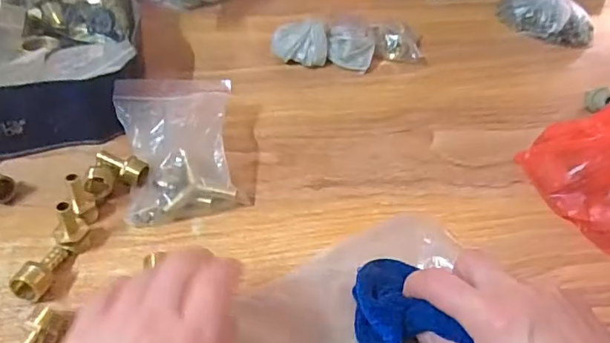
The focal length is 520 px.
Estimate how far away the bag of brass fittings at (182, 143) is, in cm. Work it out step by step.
Edge pixels: (166, 80), (166, 223)
Real size: about 11.6 cm
Size in the image = 223 - 80 = 143 px
Depth = focal length * real size / size in the image = 520 * 11.6 / 143 = 42.2 cm
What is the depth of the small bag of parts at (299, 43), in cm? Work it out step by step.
Edge pixels: (270, 43), (328, 43)
Real size: about 6.2 cm
Size in the image = 328 - 270 = 58 px
Depth = focal length * real size / size in the image = 520 * 6.2 / 58 = 55.6 cm
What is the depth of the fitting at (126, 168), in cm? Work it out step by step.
Edge pixels: (97, 152), (145, 181)
Real size: about 4.3 cm
Size in the image = sqrt((145 - 97)^2 + (181 - 152)^2) = 56 px
Depth = focal length * real size / size in the image = 520 * 4.3 / 56 = 39.9 cm
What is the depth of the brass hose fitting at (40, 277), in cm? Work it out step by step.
Edge pixels: (63, 247), (17, 297)
Real size: about 4.3 cm
Size in the image = sqrt((63 - 17)^2 + (297 - 247)^2) = 68 px
Depth = focal length * real size / size in the image = 520 * 4.3 / 68 = 32.9 cm
